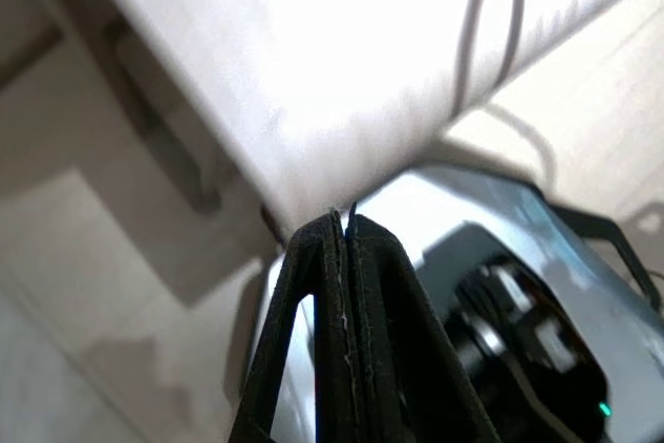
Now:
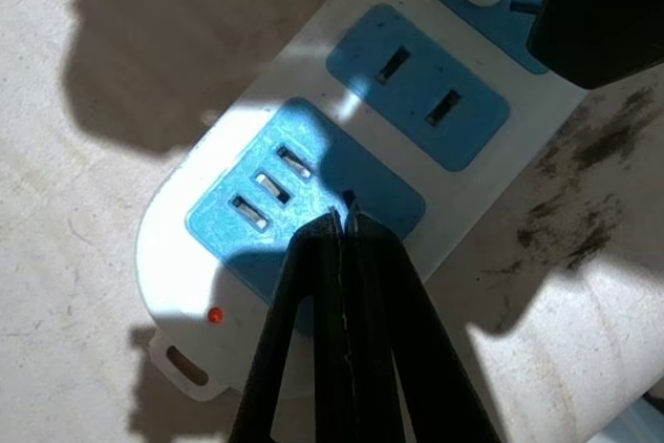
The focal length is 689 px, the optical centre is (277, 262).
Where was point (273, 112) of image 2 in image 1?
out of view
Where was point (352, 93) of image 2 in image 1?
out of view
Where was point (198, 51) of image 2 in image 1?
out of view
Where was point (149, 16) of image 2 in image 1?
out of view
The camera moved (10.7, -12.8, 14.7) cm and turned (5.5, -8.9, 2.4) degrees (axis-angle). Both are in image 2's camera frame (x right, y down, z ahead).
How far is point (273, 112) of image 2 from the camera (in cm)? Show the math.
Same point in image 1: out of view, so can't triangulate
Depth ≈ 14.1 cm
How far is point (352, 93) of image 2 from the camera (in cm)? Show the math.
Same point in image 1: out of view, so can't triangulate
Depth ≈ 13.9 cm
